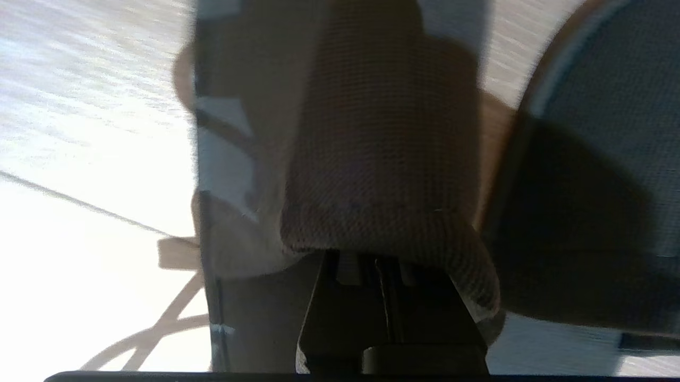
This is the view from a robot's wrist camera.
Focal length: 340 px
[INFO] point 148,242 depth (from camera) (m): 0.132
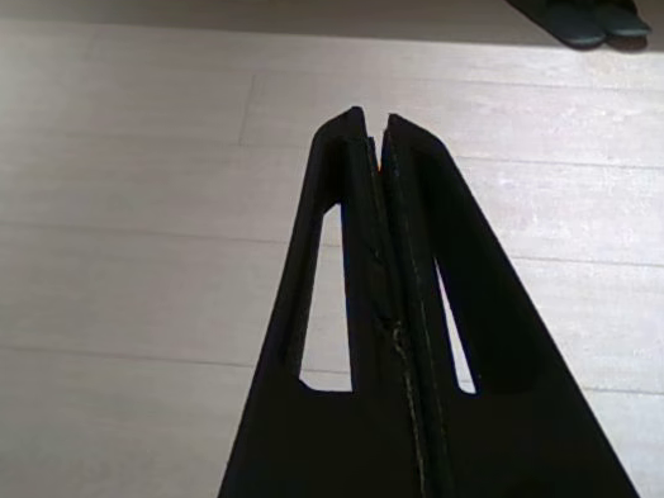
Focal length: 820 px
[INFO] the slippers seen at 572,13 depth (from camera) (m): 1.449
